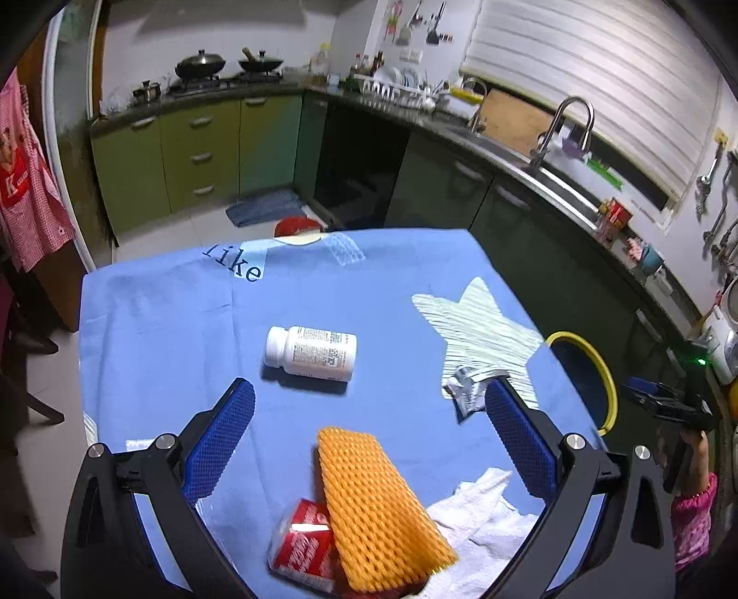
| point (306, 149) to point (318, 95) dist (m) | 0.375 |
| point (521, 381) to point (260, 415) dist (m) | 0.319 |
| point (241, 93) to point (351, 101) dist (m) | 0.631 |
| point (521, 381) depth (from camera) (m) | 0.329 |
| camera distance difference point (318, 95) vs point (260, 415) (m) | 1.033 |
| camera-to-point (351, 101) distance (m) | 1.139 |
